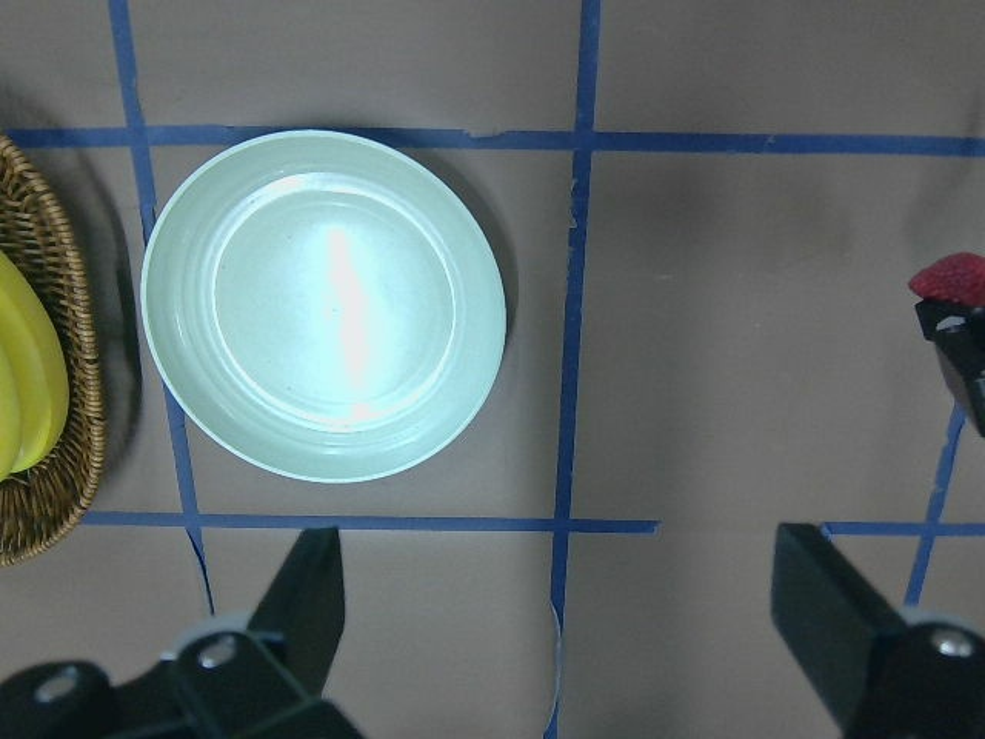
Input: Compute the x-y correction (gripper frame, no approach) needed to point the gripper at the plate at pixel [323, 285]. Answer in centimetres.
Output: 11.8 centimetres left, then 3.3 centimetres up
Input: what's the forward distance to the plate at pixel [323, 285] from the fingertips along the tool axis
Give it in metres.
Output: ~0.252 metres
